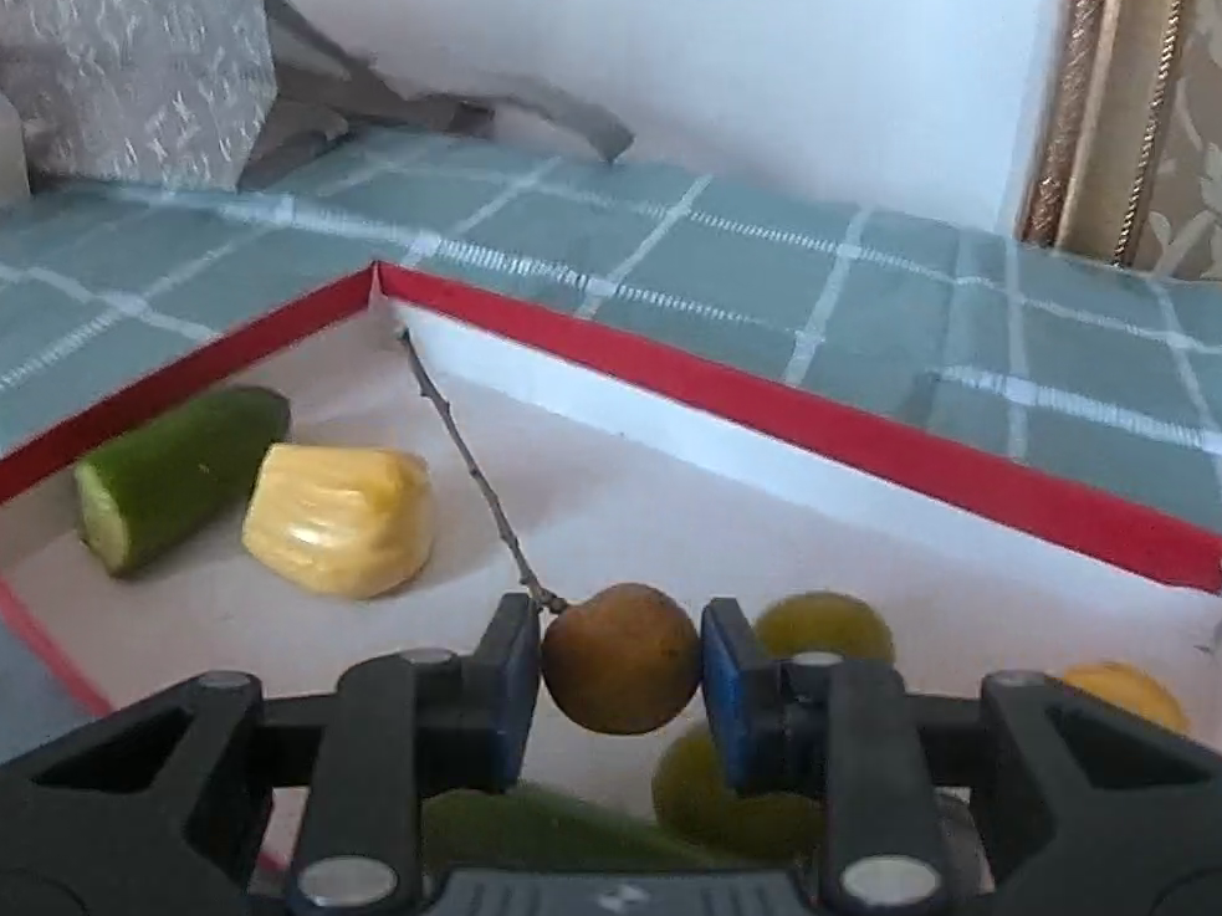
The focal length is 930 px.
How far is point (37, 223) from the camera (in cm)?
44.2
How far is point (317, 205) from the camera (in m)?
0.457
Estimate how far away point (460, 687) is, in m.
0.093
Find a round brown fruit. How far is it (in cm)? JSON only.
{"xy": [622, 655], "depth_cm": 12.2}
